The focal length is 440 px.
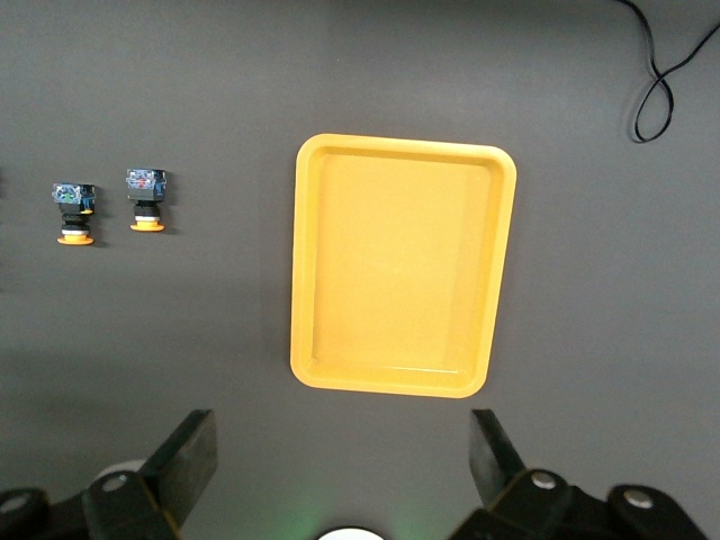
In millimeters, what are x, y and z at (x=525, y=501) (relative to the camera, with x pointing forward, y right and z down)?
(97, 36, 51)

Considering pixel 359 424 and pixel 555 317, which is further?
pixel 359 424

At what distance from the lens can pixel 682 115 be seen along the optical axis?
0.53 meters

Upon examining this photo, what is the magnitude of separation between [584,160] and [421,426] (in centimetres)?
42.7

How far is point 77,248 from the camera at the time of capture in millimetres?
591

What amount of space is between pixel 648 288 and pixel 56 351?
83.7 cm

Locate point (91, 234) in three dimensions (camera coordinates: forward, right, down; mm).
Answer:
(586, -369, -50)

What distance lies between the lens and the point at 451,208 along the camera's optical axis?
0.56 metres

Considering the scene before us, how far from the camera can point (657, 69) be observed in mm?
515

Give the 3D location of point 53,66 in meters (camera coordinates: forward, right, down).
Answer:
(0.534, -0.384, -0.254)

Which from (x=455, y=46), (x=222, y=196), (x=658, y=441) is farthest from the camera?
(x=658, y=441)

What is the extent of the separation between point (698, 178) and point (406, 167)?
0.37m

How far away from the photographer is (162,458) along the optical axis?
0.12m

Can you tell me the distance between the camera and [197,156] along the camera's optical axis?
556 millimetres

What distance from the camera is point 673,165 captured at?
0.54m

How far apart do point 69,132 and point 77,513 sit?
0.60m

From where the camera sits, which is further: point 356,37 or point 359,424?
point 359,424

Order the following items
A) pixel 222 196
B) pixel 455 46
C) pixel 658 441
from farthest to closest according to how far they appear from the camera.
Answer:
pixel 658 441
pixel 222 196
pixel 455 46

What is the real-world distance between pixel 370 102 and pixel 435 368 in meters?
0.37

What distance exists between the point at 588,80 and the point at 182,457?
585 millimetres

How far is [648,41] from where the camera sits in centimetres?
50.8

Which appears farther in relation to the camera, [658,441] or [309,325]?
[658,441]

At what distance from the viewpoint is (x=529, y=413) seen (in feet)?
2.07
